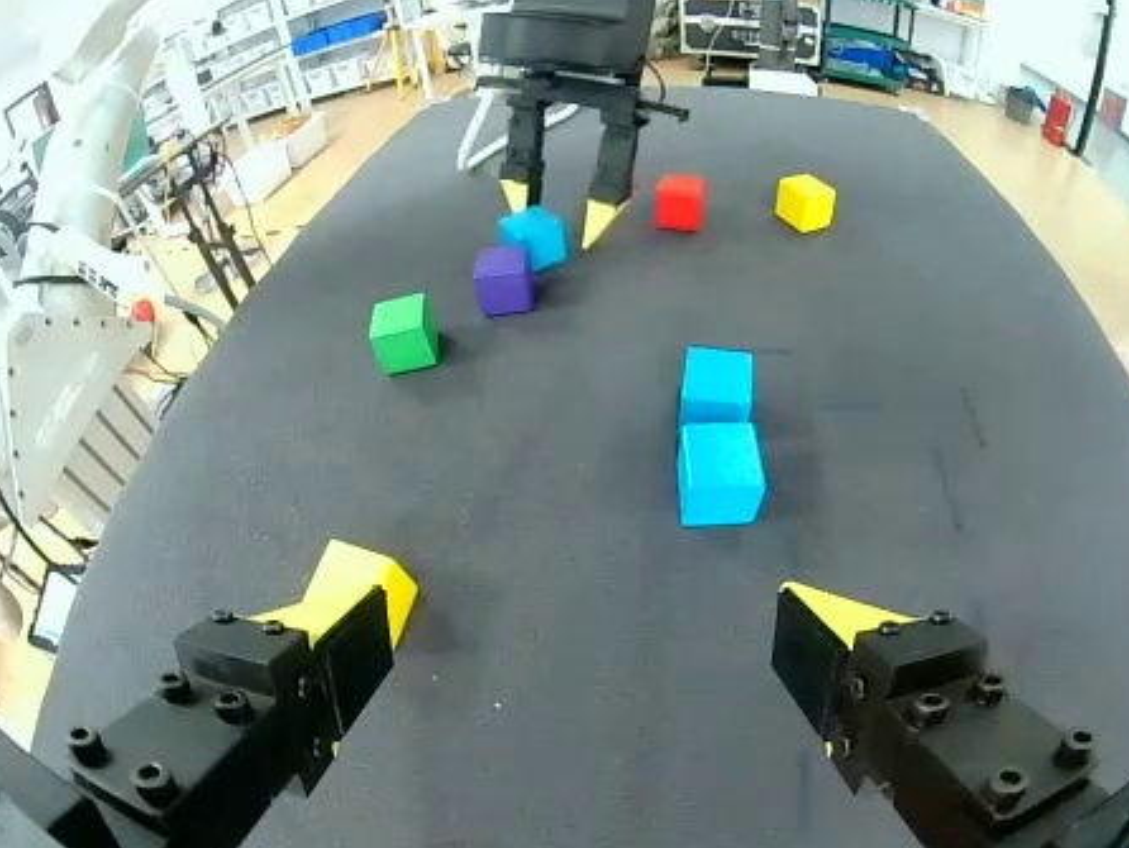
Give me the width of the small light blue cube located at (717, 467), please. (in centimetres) 3.2
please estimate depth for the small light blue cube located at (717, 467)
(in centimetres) 19.6
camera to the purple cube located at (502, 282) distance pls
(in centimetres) 29.1
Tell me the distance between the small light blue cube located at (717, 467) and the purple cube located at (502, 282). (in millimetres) 164
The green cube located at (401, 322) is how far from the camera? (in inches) 10.4
